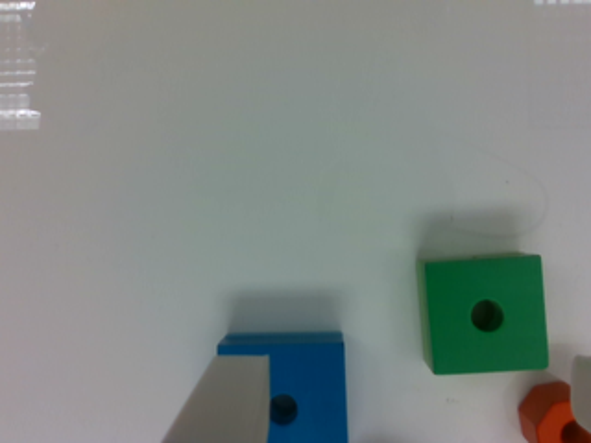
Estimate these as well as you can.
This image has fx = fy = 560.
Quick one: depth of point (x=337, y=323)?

approximately 0.328 meters

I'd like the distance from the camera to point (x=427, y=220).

approximately 0.325 meters

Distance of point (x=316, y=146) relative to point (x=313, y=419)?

approximately 0.151 meters

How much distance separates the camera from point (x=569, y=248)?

approximately 0.322 meters

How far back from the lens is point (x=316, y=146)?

approximately 0.327 meters

